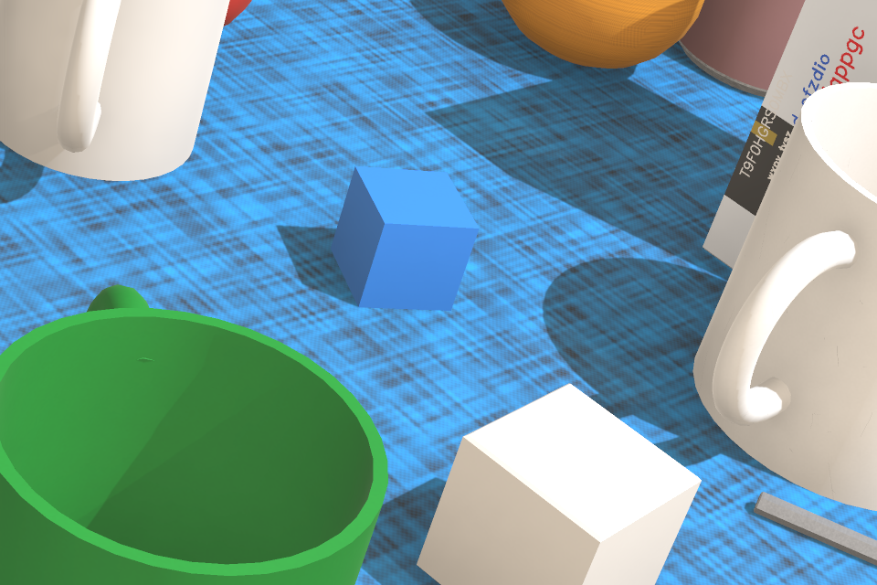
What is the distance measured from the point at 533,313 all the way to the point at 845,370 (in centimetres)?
10.1

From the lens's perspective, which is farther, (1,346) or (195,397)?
(1,346)

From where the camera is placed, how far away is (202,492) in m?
0.44

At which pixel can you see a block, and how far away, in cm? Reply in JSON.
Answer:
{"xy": [403, 239], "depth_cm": 57.5}

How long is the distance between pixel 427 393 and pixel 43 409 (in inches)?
6.43

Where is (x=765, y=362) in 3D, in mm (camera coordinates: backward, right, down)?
(-568, 92, 20)

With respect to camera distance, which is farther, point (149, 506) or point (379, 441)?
point (149, 506)

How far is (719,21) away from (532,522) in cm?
35.4

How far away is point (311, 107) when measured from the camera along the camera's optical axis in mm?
676

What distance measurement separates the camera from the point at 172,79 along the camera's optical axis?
593 mm

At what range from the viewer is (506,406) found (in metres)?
0.56

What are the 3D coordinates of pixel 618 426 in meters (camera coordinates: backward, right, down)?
(-0.496, 0.044, 0.033)

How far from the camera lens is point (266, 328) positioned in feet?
1.85

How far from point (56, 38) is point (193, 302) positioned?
0.09 m

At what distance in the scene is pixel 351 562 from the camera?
0.38 m

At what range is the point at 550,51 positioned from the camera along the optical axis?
0.75m

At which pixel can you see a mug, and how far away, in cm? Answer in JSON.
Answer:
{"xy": [179, 455], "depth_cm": 44.0}

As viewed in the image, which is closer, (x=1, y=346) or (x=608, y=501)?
(x=608, y=501)

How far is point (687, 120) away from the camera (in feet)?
2.46
